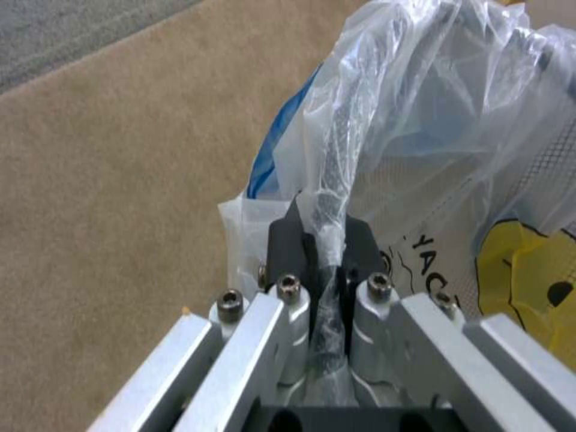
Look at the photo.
Who's farther from the camera here, the spot at pixel <410, 132> or the spot at pixel <186, 373>?

Between the spot at pixel <410, 132> and the spot at pixel <186, 373>, the object deeper in the scene is the spot at pixel <410, 132>.

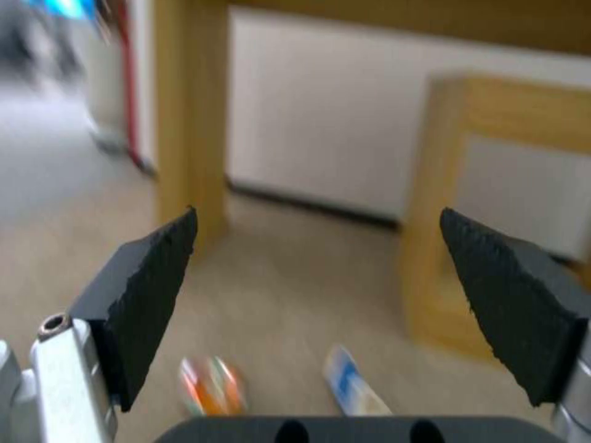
Who's farther from the camera here, the spot at pixel <231, 155> or the spot at pixel <532, 117>?

Between the spot at pixel <231, 155> and the spot at pixel <532, 117>, the object deeper in the scene is the spot at pixel <231, 155>.

